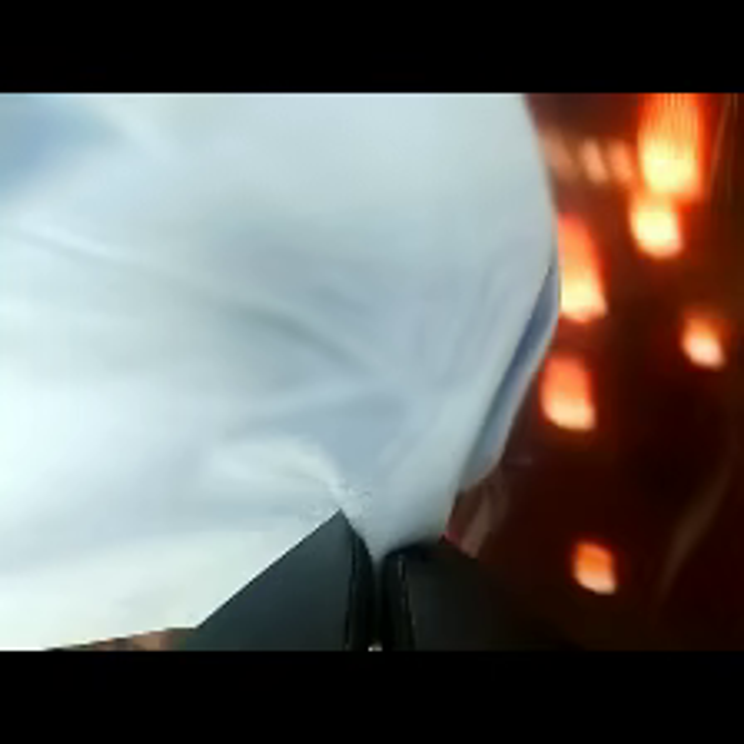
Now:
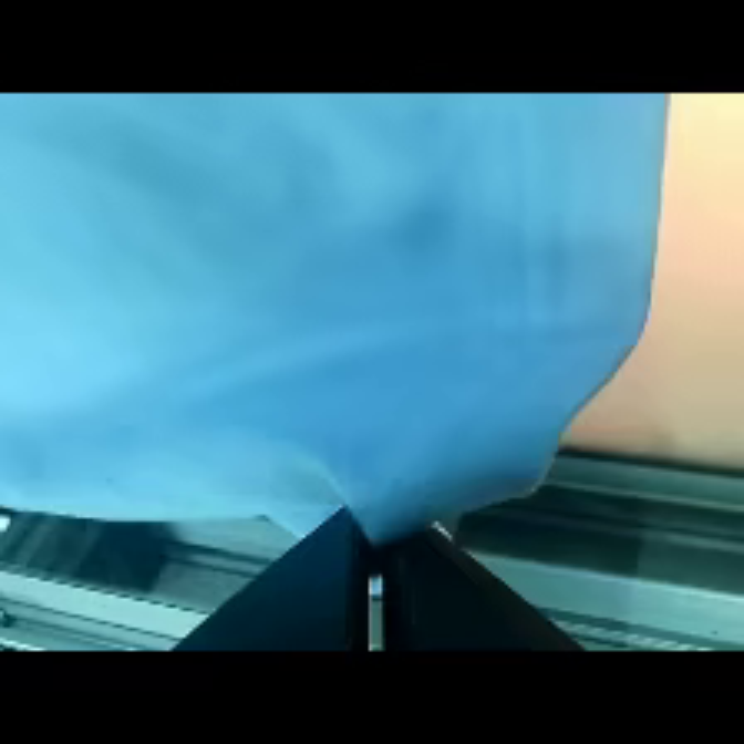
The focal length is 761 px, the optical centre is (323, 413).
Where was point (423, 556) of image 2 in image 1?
on the gripper
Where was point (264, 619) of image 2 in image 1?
on the gripper
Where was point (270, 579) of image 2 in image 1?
on the gripper
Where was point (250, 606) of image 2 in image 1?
on the gripper
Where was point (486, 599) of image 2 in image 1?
on the gripper
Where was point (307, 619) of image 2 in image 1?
on the gripper
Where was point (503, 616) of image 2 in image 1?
on the gripper
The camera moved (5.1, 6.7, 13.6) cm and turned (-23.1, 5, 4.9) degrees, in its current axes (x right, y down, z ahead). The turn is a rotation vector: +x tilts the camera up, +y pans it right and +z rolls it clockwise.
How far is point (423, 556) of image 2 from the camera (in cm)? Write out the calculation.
Match in image 1: it moves with the camera, so can't triangulate
Depth ≈ 13.2 cm
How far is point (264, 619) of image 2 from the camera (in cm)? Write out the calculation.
Match in image 1: it moves with the camera, so can't triangulate
Depth ≈ 10.7 cm
